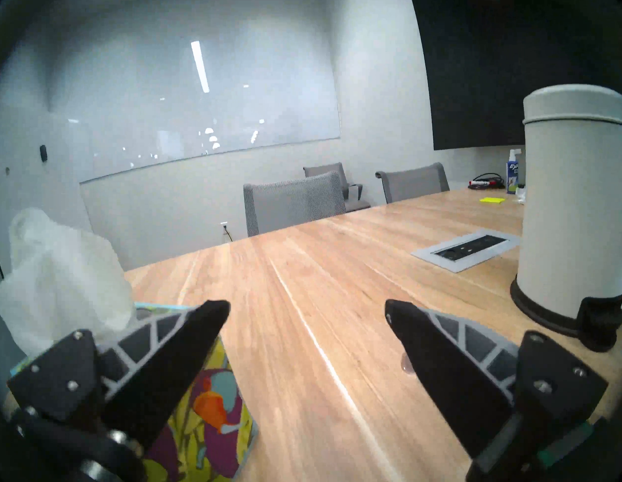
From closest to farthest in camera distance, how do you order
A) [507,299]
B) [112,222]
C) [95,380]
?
[95,380] < [507,299] < [112,222]

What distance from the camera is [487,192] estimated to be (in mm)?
1002

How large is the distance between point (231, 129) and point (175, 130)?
0.548 meters

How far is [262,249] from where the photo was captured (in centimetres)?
67.8

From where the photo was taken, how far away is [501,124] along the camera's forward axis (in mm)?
960

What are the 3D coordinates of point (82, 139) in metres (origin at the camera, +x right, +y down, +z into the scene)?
(-2.209, -0.987, 1.868)

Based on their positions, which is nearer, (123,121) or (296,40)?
(123,121)

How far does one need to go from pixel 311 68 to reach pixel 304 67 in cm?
8.4

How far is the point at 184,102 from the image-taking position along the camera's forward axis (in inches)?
83.47

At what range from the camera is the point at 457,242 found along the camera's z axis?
20.47 inches

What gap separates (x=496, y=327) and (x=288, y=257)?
0.433 metres

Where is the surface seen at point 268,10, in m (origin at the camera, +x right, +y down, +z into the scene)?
(-0.447, -2.431, 2.123)

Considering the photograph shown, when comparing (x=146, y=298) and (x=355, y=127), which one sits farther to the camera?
(x=355, y=127)

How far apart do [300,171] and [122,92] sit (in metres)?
1.953

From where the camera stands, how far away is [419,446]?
154 mm

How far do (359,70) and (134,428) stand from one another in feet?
8.592

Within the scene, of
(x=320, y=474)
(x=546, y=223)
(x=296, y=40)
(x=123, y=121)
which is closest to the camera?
(x=320, y=474)

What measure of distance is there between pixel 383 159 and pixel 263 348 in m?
2.099

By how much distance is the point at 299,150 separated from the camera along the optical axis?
2.569m

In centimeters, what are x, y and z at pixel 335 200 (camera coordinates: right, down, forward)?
(11.2, -18.5, 109.4)

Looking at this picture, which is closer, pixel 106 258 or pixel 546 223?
pixel 106 258

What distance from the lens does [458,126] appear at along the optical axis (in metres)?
1.183

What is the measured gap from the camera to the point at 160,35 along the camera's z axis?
1873mm
